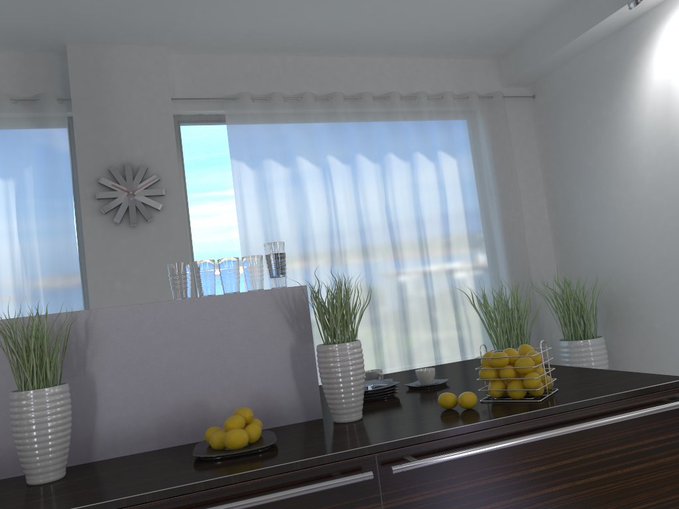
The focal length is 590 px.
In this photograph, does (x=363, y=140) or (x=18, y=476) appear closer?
(x=18, y=476)

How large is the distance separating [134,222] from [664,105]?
13.8 feet

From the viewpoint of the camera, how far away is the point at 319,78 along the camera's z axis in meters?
5.39

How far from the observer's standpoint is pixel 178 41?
15.7ft

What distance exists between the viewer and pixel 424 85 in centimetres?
572

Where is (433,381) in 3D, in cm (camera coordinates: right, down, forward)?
(38, 51, 238)

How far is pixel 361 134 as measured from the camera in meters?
5.39

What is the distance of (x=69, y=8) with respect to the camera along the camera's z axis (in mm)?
4105

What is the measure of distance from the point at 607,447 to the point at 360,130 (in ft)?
13.4

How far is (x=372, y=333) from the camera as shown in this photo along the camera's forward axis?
514 centimetres

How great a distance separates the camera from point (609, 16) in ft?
15.2

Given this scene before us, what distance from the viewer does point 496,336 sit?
5093 millimetres

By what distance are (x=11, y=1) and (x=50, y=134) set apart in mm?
963

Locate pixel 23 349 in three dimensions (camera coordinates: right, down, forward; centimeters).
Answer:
(-83, 25, 154)

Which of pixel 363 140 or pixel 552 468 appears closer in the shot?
pixel 552 468

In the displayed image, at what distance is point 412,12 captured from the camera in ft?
15.8

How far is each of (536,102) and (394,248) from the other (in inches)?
88.1

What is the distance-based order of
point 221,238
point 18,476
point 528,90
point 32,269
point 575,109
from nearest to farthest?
point 18,476, point 32,269, point 221,238, point 575,109, point 528,90

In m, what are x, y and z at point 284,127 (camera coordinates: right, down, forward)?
(-0.48, -1.10, 5.11)

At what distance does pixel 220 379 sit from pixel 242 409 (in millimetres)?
208

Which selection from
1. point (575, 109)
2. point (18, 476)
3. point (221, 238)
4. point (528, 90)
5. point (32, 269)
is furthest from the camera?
point (528, 90)

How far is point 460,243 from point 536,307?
1.02m

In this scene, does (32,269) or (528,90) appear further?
(528,90)
